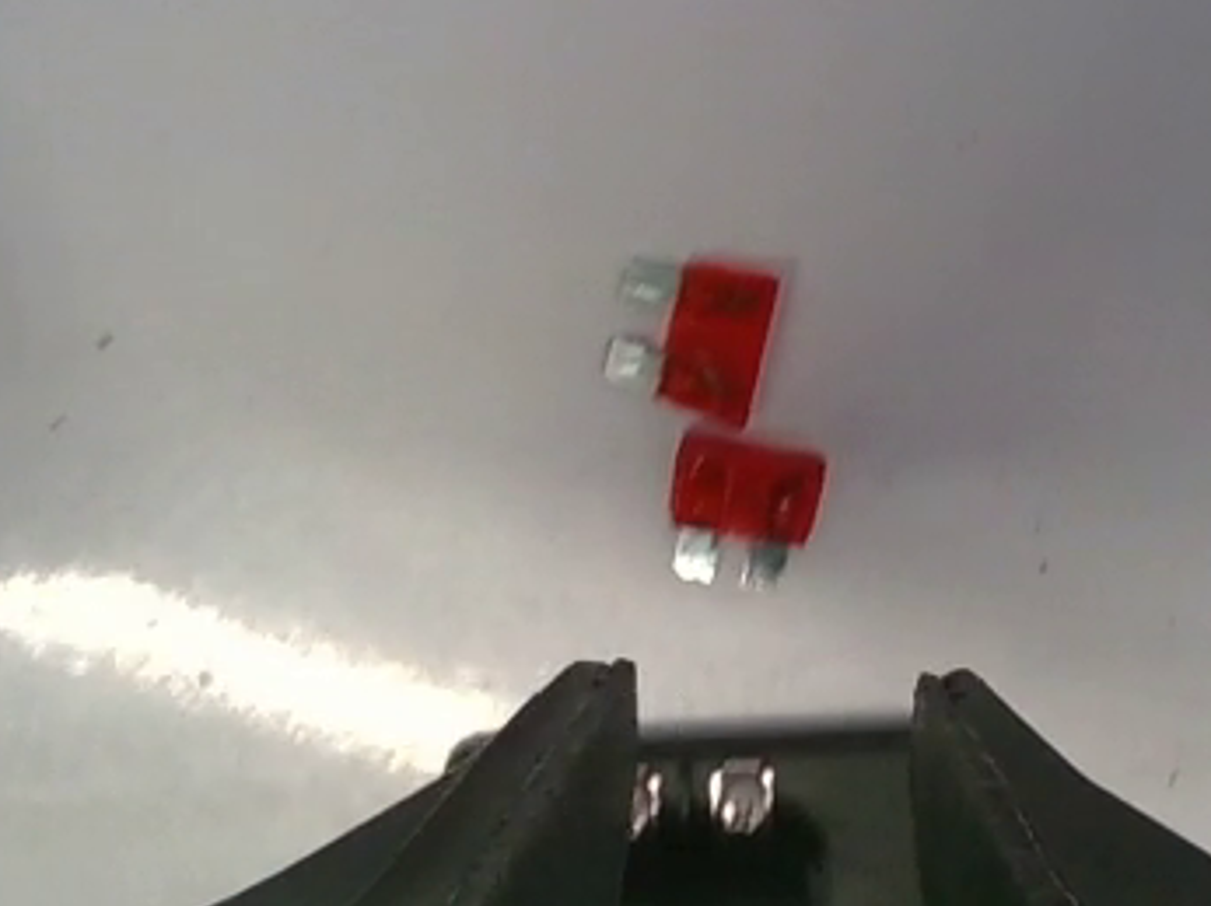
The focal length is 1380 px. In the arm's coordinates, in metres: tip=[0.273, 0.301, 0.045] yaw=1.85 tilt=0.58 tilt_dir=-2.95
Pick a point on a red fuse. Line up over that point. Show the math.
Red fuse: at (754, 494)
Where the gripper would land: (740, 594)
Error right in the image ≈ 0.002 m
Error up in the image ≈ 0.014 m
Image right, in the arm's axes = (cos(yaw), sin(yaw)) = (cos(1.85), sin(1.85)) = (-0.276, 0.961)
Image up, in the arm's axes = (-sin(yaw), cos(yaw)) = (-0.961, -0.276)
Move = error right × image right + error up × image up = 0.002 × (-0.276, 0.961) + 0.014 × (-0.961, -0.276) = (-0.014, -0.002) m
Goal = tip + move = (0.273, 0.301) + (-0.014, -0.002) = (0.259, 0.299) m
Length of the move = √((-0.014)² + (-0.002)²) = 0.014 m
Lined up before the move (within 0.02 m)? 0.014 < 0.02, so yes
